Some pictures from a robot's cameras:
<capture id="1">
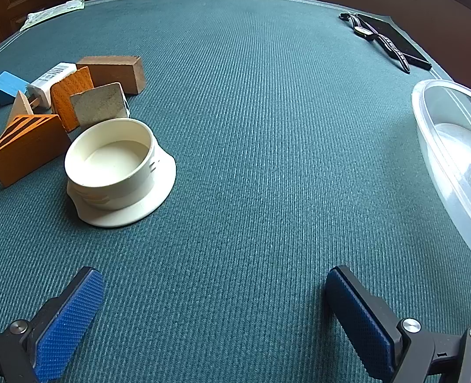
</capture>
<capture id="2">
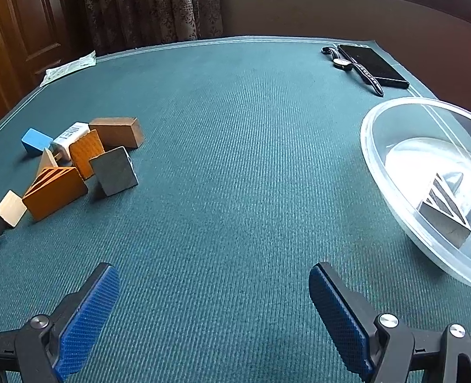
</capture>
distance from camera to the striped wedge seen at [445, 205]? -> about 138 millimetres
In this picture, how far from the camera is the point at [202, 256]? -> about 166 millimetres
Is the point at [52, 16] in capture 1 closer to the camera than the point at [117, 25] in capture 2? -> yes
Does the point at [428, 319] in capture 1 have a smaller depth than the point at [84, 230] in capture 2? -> yes
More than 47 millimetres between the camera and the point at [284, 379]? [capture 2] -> yes
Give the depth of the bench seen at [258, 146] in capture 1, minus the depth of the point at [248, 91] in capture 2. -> -158 millimetres
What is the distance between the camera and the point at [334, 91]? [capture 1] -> about 208 millimetres
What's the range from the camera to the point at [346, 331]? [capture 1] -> about 89 millimetres
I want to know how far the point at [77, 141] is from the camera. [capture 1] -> about 129 millimetres
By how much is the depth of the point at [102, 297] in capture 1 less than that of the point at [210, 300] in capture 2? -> 42 millimetres
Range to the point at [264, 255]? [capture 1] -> about 121 millimetres
